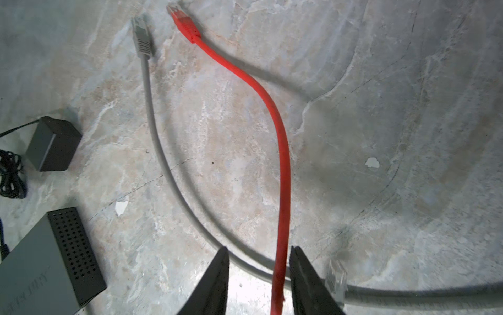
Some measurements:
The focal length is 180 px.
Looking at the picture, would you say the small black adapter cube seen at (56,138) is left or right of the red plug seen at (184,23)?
Left
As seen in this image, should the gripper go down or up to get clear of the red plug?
Down
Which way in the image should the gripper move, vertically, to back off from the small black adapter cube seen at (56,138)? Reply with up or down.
Down
